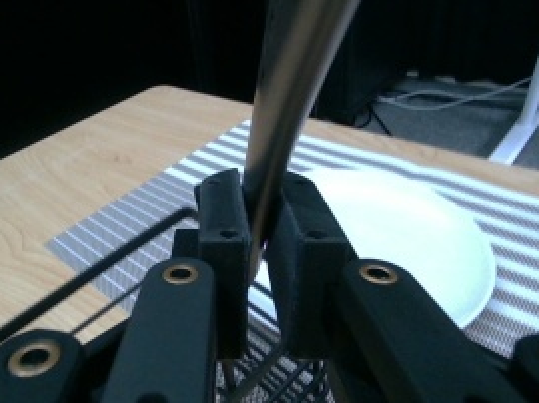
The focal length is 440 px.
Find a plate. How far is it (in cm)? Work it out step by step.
Pixel: (406, 228)
Opposite edges: (320, 168), (491, 289)
Size in the image = √((491 − 320)² + (289 − 168)²) = 209 px
Real size ≈ 17.6 cm
Distance = focal length × real size ÷ size in the image = 440 × 17.6 ÷ 209 = 37.1 cm
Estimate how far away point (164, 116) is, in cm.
61.5
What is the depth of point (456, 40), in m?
1.873
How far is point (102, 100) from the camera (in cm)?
136.6
